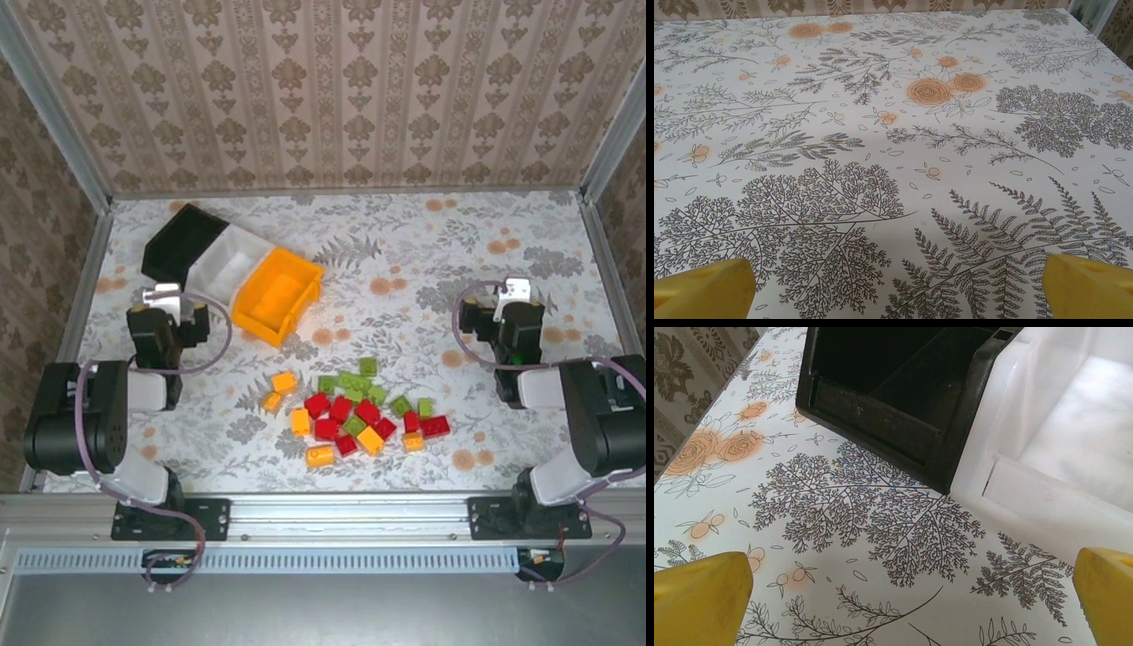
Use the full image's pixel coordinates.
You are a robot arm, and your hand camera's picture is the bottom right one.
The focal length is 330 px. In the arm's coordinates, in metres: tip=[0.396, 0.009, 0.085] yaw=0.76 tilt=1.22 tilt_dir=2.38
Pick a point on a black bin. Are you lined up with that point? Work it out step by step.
Black bin: at (903, 371)
Where the gripper would land if lowered vertically: (934, 629)
Gap right in the image ≈ -0.011 m
Gap up in the image ≈ 0.190 m
Image right, in the arm's axes = (cos(yaw), sin(yaw)) = (cos(0.76), sin(0.76)) = (0.725, 0.689)
Image up, in the arm's axes = (-sin(yaw), cos(yaw)) = (-0.689, 0.725)
Move = gap right × image right + gap up × image up = -0.011 × (0.725, 0.689) + 0.190 × (-0.689, 0.725) = (-0.139, 0.130) m
Goal = tip + move = (0.396, 0.009) + (-0.139, 0.130) = (0.257, 0.139) m
Length of the move = √((-0.139)² + 0.130²) = 0.190 m
Lined up (within 0.02 m)? 0.190 ≥ 0.02, so no
